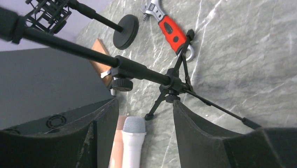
Operator: Is the red wrench @ (169, 28) rightward of where the gripper currently is?
A) Yes
B) No
Robot: A
Operator: Tell me how much farther the gripper must advance to line up with the red wrench @ (169, 28).
A) 8 inches
B) 5 inches
Robot: A
